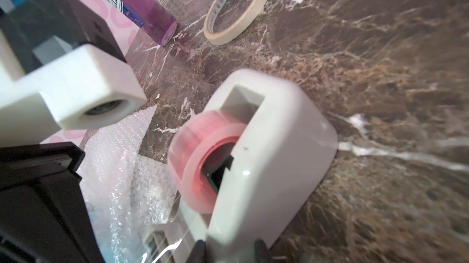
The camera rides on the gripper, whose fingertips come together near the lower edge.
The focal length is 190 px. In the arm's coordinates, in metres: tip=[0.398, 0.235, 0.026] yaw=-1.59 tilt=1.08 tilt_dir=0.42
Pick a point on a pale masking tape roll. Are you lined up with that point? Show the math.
Pale masking tape roll: pixel (221, 37)
Going straight down, the gripper lands at: (230, 250)
Error right in the picture ~ -0.026 m
Error up in the picture ~ 0.193 m
Picture right, in the arm's axes = (cos(yaw), sin(yaw)) = (cos(-1.59), sin(-1.59)) = (-0.019, -1.000)
Picture up, in the arm's axes = (-sin(yaw), cos(yaw)) = (1.000, -0.019)
Move = error right * picture right + error up * picture up = -0.026 * (-0.019, -1.000) + 0.193 * (1.000, -0.019) = (0.193, 0.022) m
Goal = tip + move = (0.398, 0.235) + (0.193, 0.022) = (0.591, 0.257) m
Distance to move = sqrt(0.193**2 + 0.022**2) = 0.194 m
Lined up (within 0.02 m)? 0.194 >= 0.02, so no
